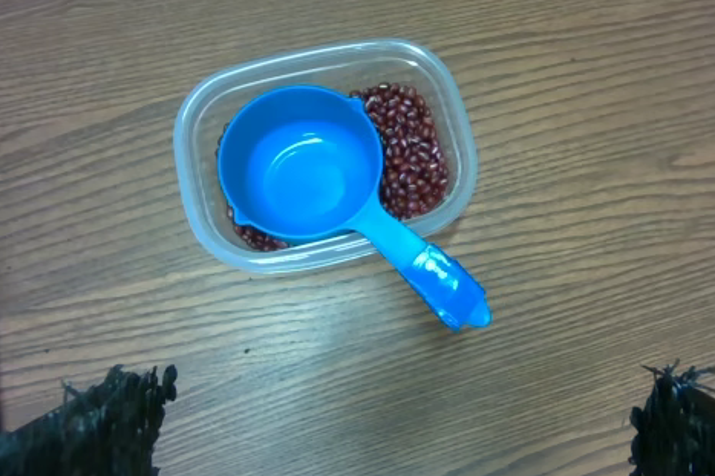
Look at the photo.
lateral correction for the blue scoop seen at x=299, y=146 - left: 7cm
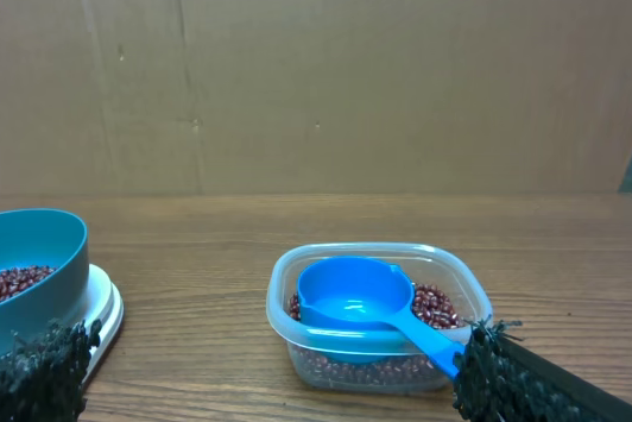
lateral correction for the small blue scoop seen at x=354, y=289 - right: 6cm
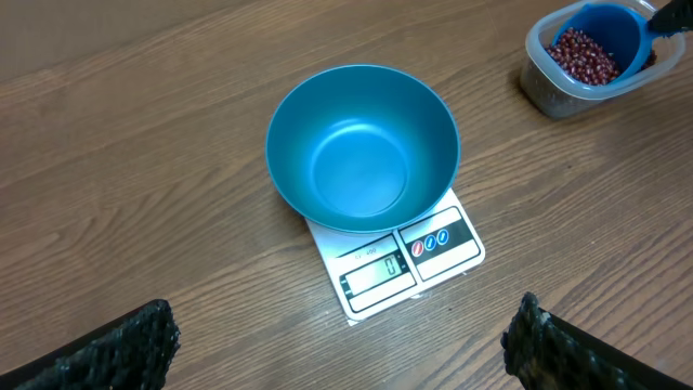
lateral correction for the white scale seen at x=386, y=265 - right: 4cm
